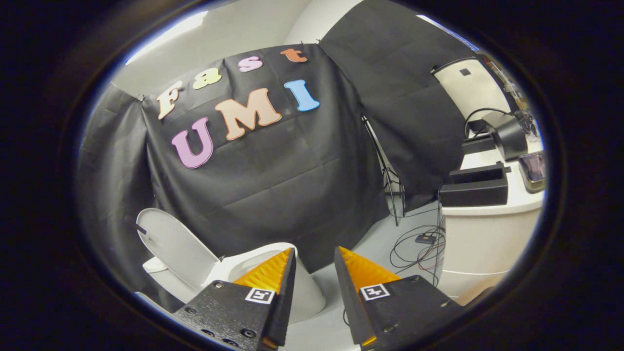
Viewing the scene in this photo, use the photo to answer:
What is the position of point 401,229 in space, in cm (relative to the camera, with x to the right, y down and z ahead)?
(52.0, 35.4, 80.8)

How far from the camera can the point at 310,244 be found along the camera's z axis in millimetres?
805

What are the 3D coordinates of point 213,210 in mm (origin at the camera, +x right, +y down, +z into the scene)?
(-547, 195, 685)

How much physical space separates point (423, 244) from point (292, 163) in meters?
0.836

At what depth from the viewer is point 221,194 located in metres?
0.700

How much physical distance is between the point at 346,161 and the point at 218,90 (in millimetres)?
966

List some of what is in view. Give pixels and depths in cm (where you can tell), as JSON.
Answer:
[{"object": "white toilet", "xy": [304, 288]}, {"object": "thin tripod stand", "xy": [387, 180], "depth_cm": 105.4}, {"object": "white round table", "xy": [487, 234]}]

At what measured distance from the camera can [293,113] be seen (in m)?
0.806

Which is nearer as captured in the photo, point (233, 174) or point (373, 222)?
point (233, 174)

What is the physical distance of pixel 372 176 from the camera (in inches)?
38.83

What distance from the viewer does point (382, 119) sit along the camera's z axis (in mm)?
873

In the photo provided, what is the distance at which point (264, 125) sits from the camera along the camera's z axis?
0.764 metres

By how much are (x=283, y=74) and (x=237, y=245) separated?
1.231 meters

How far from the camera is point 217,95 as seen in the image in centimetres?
68.4

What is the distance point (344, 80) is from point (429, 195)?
1.124 metres

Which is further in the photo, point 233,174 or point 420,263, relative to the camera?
point 233,174

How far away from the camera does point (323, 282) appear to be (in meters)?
0.607

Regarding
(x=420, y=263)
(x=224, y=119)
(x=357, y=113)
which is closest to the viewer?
(x=420, y=263)
